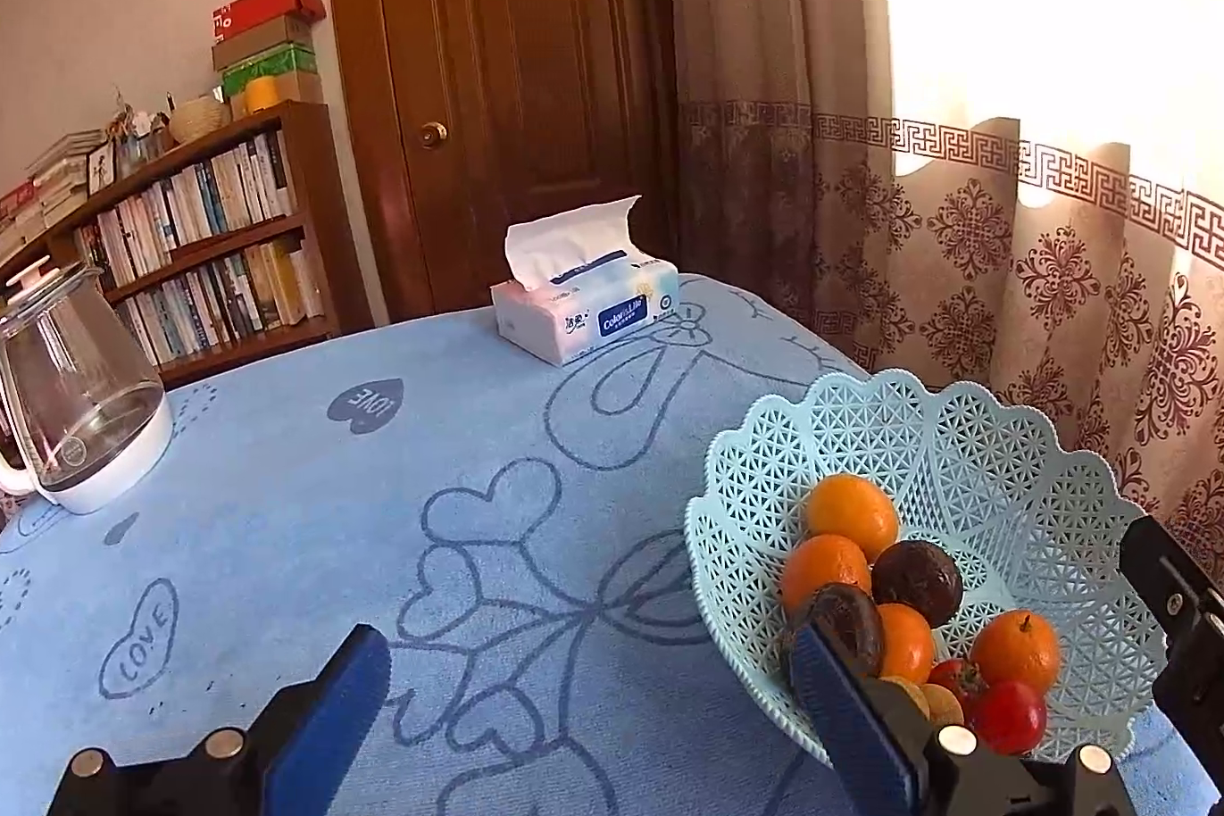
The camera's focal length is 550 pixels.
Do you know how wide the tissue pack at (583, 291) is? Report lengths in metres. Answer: 0.13 metres
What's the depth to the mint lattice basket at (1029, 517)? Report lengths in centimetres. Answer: 21 centimetres
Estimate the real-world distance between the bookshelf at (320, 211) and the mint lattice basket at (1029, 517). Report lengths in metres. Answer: 1.30 metres
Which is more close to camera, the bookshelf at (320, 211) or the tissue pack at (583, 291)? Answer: the tissue pack
